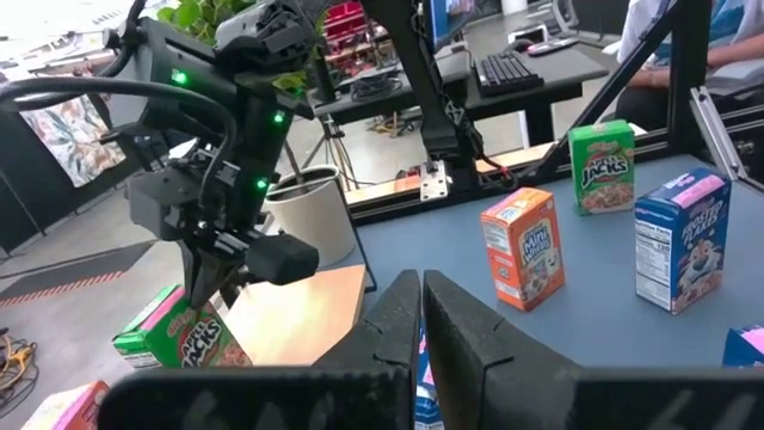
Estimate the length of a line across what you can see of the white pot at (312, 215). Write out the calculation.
True span: about 11.0 cm
Edges: (280, 226), (347, 209)
Span in pixels = sqrt((347 - 280)^2 + (226 - 209)^2) = 69 px
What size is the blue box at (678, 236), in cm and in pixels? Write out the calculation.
True span: about 13.6 cm
Edges: (671, 312), (685, 173)
Span in pixels = sqrt((685 - 671)^2 + (312 - 173)^2) = 140 px
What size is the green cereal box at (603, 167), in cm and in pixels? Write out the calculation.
True span: about 12.5 cm
Edges: (599, 124), (608, 211)
Span in pixels = sqrt((608 - 599)^2 + (211 - 124)^2) = 87 px
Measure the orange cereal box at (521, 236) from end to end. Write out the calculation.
True span: about 13.2 cm
Edges: (514, 193), (533, 307)
Span in pixels = sqrt((533 - 514)^2 + (307 - 193)^2) = 116 px
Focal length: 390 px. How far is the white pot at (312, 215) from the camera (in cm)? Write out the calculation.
Distance = focal length * true span / span in pixels = 390 * 11.0 / 69 = 62.2 cm
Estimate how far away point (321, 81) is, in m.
1.106
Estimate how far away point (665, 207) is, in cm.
33.9
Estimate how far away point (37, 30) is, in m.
4.041
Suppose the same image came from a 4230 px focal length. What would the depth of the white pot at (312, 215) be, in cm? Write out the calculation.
Distance = focal length * true span / span in pixels = 4230 * 11.0 / 69 = 674.3 cm
